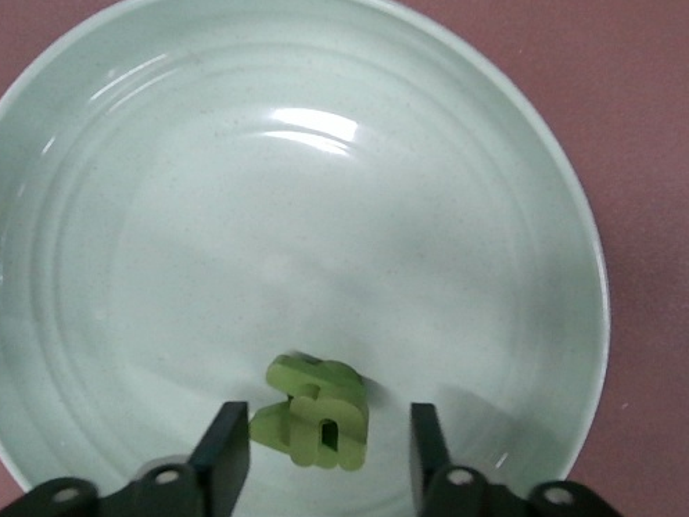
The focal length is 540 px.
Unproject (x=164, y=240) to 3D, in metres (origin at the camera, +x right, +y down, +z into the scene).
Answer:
(-0.060, -0.006, 0.181)

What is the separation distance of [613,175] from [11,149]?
18.4 centimetres

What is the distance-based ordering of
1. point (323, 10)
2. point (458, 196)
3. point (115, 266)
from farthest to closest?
1. point (115, 266)
2. point (458, 196)
3. point (323, 10)

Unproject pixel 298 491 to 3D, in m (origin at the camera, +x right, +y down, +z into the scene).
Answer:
(-0.016, 0.084, 0.195)

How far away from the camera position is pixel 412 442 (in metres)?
0.15

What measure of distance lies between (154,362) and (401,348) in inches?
3.43

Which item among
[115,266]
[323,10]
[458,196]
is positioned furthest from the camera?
[115,266]

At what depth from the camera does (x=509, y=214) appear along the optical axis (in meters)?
0.16

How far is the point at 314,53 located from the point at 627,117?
0.10 meters

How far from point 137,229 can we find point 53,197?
0.092 ft

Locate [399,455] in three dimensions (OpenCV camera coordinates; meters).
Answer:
(0.019, 0.068, 0.188)

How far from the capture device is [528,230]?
159 millimetres

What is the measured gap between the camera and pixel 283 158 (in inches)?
6.72

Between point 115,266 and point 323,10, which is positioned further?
point 115,266

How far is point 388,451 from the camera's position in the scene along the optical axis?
0.616 ft

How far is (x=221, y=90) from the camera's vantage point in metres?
0.17

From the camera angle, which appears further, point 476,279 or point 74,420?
point 74,420

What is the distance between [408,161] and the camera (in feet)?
0.54

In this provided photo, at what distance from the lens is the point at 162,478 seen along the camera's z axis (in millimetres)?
117

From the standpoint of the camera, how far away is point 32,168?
16.9 centimetres

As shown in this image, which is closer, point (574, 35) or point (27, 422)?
point (574, 35)

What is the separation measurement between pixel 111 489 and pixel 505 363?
0.15 metres
